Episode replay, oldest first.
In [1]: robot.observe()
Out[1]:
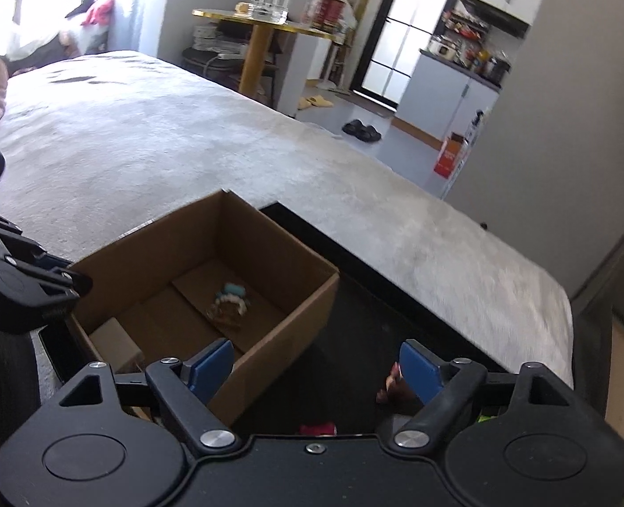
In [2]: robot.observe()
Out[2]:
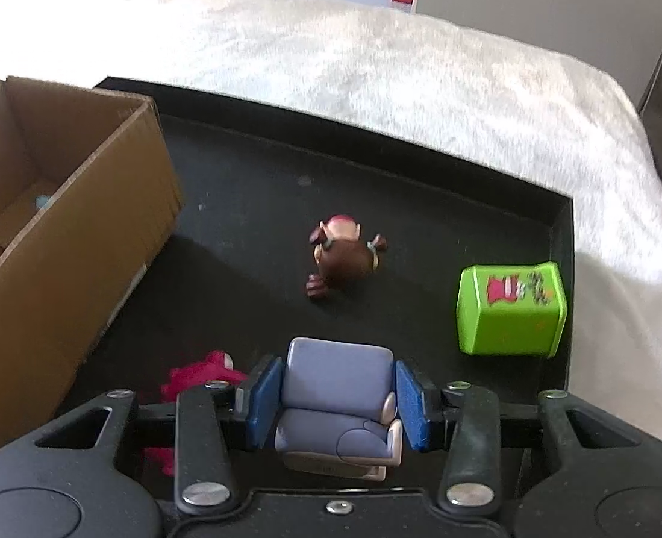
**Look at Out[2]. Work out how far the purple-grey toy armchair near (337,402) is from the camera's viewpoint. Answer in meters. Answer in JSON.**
{"value_m": 0.125}

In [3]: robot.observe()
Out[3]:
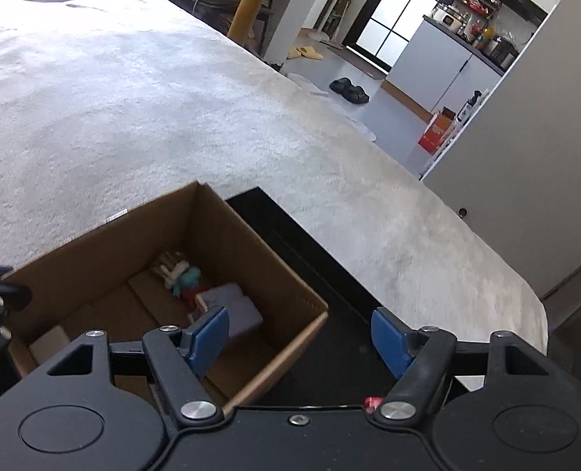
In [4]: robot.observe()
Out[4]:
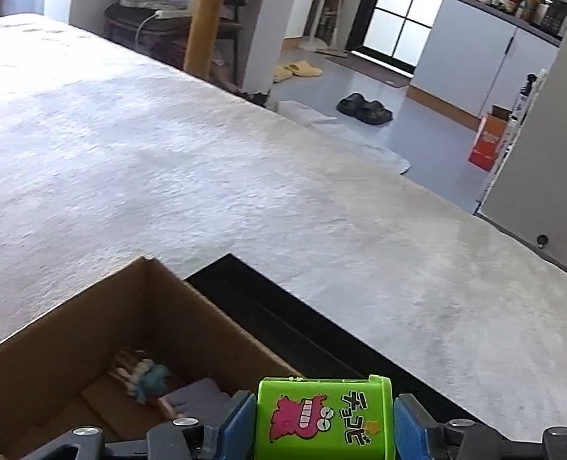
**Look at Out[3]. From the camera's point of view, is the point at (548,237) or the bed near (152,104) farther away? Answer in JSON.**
{"value": "point at (548,237)"}

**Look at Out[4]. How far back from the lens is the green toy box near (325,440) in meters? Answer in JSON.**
{"value_m": 0.115}

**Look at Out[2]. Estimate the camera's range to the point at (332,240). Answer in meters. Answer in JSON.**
{"value_m": 0.238}

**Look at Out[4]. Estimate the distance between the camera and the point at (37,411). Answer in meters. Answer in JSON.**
{"value_m": 0.249}

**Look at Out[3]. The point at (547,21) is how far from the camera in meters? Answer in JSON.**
{"value_m": 0.835}

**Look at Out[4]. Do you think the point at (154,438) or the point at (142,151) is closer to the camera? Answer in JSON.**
{"value": "point at (154,438)"}

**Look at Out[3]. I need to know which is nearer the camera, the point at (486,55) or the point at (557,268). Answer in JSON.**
{"value": "point at (557,268)"}

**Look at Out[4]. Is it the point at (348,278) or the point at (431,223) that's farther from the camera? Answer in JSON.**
{"value": "point at (431,223)"}

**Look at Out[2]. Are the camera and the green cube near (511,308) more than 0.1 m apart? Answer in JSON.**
{"value": true}

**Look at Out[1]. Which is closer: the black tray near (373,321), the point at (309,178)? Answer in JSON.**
{"value": "black tray near (373,321)"}

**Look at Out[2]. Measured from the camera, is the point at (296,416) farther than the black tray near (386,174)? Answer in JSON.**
{"value": false}

